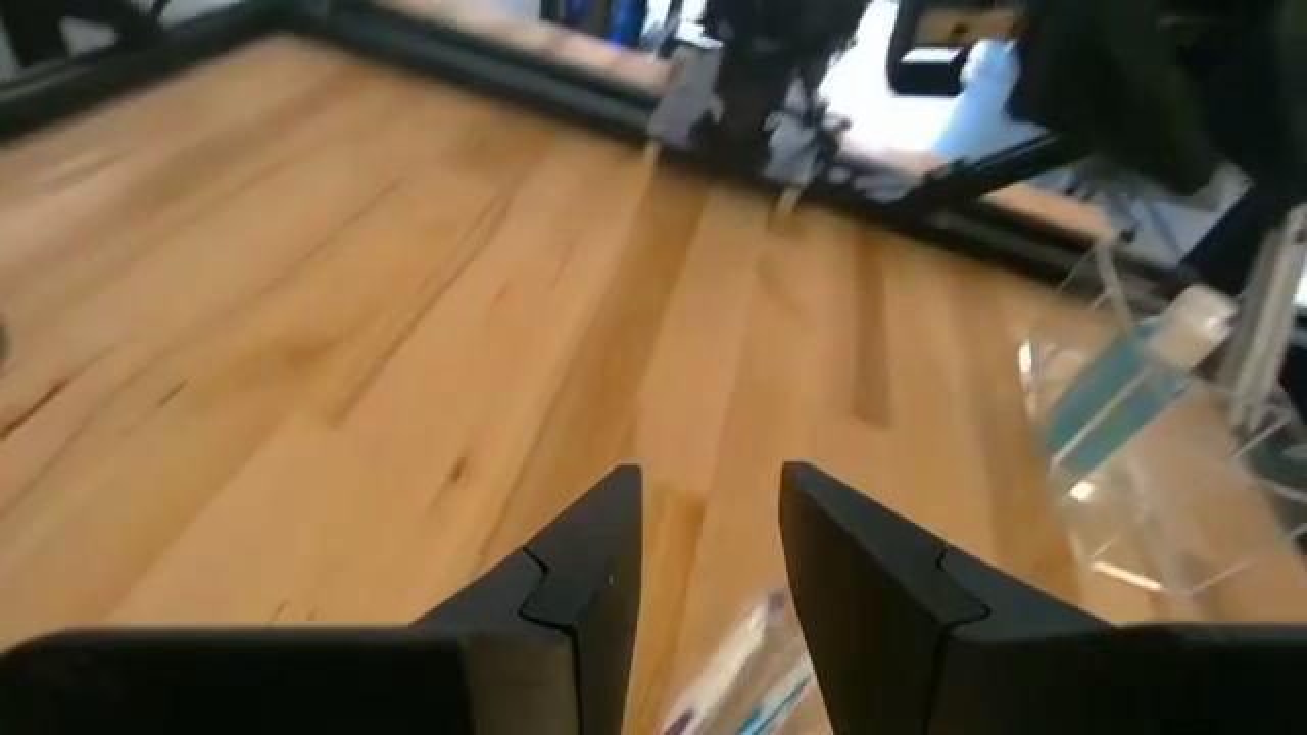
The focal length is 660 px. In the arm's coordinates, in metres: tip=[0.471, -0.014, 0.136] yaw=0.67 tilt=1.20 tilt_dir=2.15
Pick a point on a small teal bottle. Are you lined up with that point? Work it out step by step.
Small teal bottle: pixel (1136, 374)
Where the gripper would land, going straight down: below the image
Gap right in the image ≈ 0.237 m
Gap up in the image ≈ 0.161 m
Image right, in the arm's axes = (cos(yaw), sin(yaw)) = (cos(0.67), sin(0.67)) = (0.784, 0.621)
Image up, in the arm's axes = (-sin(yaw), cos(yaw)) = (-0.621, 0.784)
Move = gap right × image right + gap up × image up = 0.237 × (0.784, 0.621) + 0.161 × (-0.621, 0.784) = (0.086, 0.273) m
Goal = tip + move = (0.471, -0.014) + (0.086, 0.273) = (0.557, 0.259) m
Length of the move = √(0.086² + 0.273²) = 0.286 m
Lined up (within 0.02 m)? 0.286 ≥ 0.02, so no
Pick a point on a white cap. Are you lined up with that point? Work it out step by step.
White cap: pixel (1191, 333)
Where the gripper would land, going straight down: below the image
Gap right in the image ≈ 0.251 m
Gap up in the image ≈ 0.166 m
Image right, in the arm's axes = (cos(yaw), sin(yaw)) = (cos(0.67), sin(0.67)) = (0.784, 0.621)
Image up, in the arm's axes = (-sin(yaw), cos(yaw)) = (-0.621, 0.784)
Move = gap right × image right + gap up × image up = 0.251 × (0.784, 0.621) + 0.166 × (-0.621, 0.784) = (0.094, 0.286) m
Goal = tip + move = (0.471, -0.014) + (0.094, 0.286) = (0.565, 0.272) m
Length of the move = √(0.094² + 0.286²) = 0.301 m
Lined up (within 0.02 m)? 0.301 ≥ 0.02, so no
